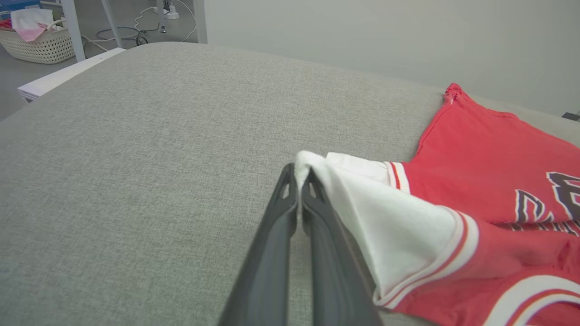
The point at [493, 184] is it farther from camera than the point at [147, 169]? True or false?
True.
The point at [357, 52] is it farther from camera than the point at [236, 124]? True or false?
True.
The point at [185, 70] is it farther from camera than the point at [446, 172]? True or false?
True.
